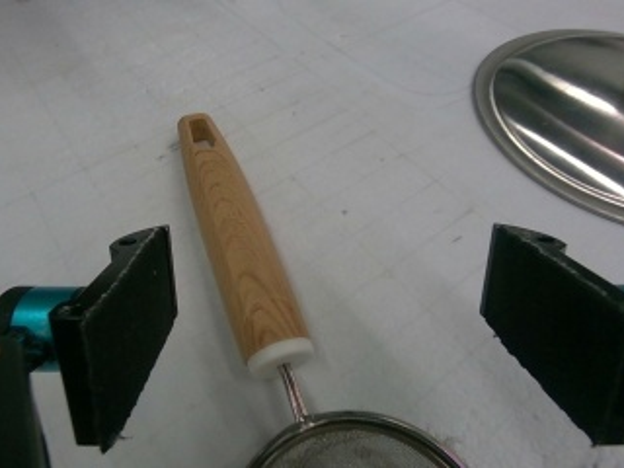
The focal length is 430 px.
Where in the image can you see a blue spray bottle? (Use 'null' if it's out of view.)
null
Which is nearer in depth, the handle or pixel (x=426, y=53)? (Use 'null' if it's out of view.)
the handle
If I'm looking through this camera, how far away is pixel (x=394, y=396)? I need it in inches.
5.3 inches
